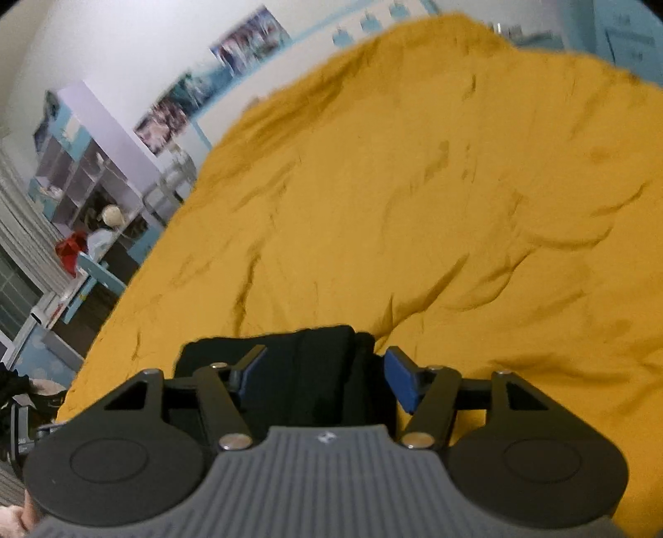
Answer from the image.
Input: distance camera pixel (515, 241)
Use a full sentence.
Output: Pixel (515, 241) lies at roughly 22.1 centimetres from the camera.
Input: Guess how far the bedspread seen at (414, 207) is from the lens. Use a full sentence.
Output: The bedspread seen at (414, 207) sits 35.9 centimetres from the camera.
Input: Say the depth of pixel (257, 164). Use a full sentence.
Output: The distance between the lens and pixel (257, 164) is 115.8 centimetres.
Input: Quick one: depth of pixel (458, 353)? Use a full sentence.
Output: In this image, the depth of pixel (458, 353) is roughly 18.6 centimetres.
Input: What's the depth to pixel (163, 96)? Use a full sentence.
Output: Pixel (163, 96) appears at a camera distance of 158.4 centimetres.
